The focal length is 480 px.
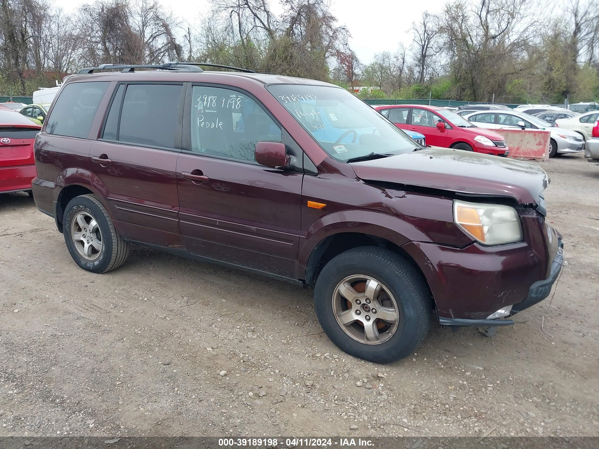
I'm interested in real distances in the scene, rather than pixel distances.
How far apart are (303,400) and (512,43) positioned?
1542 inches

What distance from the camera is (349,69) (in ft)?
91.9

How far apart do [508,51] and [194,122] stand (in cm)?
3777

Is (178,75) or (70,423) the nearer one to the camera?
(70,423)

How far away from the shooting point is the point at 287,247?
137 inches

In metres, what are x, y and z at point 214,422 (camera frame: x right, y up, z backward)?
(-0.48, -1.13, -2.71)

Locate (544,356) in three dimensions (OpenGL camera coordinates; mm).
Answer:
(1719, -928, -3342)

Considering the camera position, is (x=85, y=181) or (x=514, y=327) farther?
(x=85, y=181)

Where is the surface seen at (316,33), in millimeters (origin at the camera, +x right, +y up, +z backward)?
(914, 10231, -25453)

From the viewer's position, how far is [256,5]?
86.9 ft

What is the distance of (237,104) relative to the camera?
371cm

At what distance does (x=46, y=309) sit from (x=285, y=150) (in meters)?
2.56

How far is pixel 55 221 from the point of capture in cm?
548

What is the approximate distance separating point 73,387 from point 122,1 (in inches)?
1324

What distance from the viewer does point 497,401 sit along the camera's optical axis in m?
2.88

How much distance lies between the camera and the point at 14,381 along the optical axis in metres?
3.07

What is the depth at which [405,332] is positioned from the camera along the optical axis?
3066 millimetres

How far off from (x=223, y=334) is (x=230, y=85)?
195 centimetres

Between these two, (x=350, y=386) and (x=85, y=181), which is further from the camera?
(x=85, y=181)

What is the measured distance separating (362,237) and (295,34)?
25026mm

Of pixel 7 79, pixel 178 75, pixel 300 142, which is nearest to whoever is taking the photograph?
pixel 300 142

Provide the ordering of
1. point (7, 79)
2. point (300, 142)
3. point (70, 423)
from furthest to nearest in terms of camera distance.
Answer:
point (7, 79) → point (300, 142) → point (70, 423)

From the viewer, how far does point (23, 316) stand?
13.0 feet
